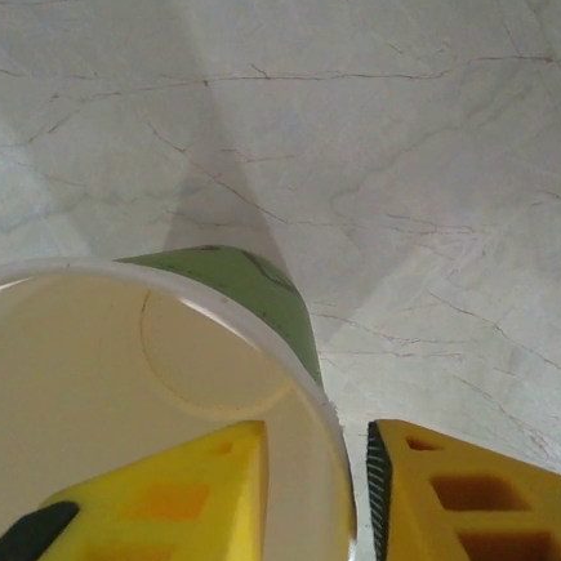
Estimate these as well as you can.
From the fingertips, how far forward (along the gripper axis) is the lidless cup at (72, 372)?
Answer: 3.9 cm
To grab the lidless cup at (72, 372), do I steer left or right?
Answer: left
